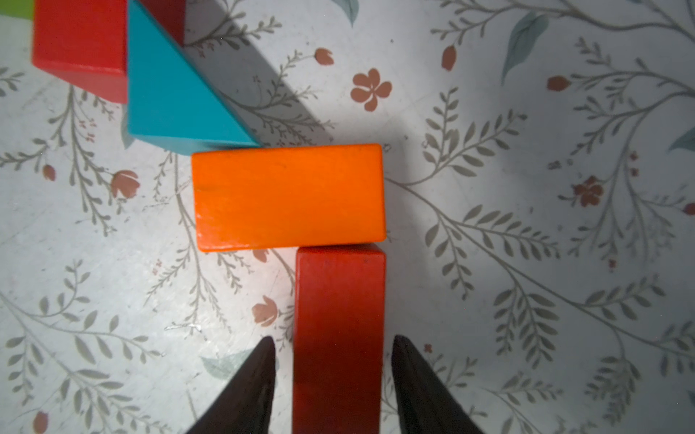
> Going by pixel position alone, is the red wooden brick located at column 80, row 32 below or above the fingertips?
above
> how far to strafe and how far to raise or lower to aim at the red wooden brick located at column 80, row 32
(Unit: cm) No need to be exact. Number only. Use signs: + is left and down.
8, -10
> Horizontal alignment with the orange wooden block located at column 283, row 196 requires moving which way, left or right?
left
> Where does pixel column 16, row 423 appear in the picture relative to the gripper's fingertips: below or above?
below
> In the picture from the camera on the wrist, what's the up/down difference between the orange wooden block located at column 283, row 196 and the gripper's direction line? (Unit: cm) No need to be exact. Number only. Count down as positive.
-6
